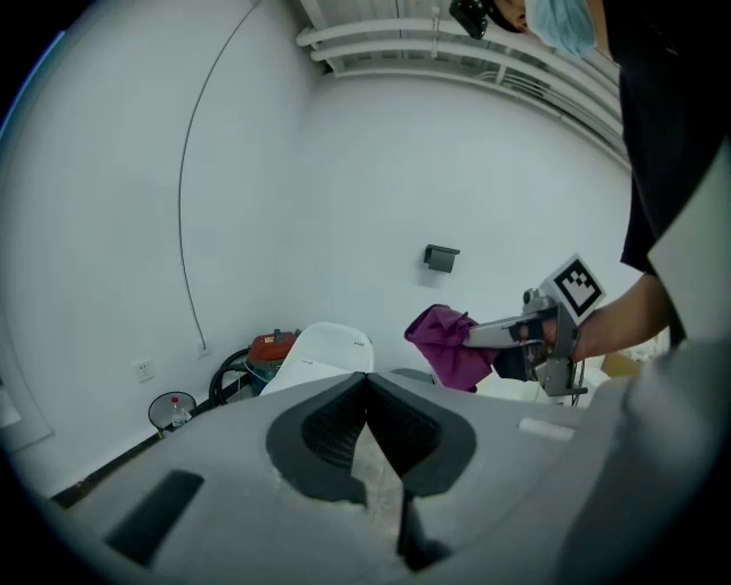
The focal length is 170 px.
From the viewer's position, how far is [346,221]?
3.455ft

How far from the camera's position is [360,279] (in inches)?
42.77

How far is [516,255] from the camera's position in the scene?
34.21 inches

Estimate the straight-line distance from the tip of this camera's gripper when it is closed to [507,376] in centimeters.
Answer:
21.6

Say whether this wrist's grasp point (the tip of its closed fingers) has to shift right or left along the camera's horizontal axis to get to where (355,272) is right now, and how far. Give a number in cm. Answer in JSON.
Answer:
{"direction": "left", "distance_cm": 7.2}

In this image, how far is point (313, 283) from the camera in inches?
45.42

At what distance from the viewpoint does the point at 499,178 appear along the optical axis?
0.822 meters

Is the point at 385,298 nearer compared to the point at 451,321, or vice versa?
the point at 451,321

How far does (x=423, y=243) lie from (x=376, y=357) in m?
0.795

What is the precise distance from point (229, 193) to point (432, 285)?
1.243 metres

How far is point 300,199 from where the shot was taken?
3.583 ft

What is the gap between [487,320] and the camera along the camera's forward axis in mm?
963

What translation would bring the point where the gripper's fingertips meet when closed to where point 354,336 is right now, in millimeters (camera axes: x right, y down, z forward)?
(-62, 169, 704)

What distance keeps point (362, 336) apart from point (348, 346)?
83mm

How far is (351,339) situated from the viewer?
0.811m

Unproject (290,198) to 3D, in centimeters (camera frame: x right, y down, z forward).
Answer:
(-54.3, -66.8, 110.4)

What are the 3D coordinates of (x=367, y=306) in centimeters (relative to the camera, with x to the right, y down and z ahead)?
(0.9, 10.5, 110.2)

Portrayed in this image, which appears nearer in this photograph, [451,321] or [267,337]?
[451,321]

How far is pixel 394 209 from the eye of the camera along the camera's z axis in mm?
986

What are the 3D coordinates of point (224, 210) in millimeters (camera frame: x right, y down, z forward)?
(-721, -407, 689)

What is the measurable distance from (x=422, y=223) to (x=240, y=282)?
1142 mm

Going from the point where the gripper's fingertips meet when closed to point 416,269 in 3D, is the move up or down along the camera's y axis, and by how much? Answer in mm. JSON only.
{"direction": "up", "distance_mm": 182}

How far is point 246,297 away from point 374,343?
2.884 feet

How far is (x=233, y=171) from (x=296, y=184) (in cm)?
48.6

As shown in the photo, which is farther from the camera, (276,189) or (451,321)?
(276,189)
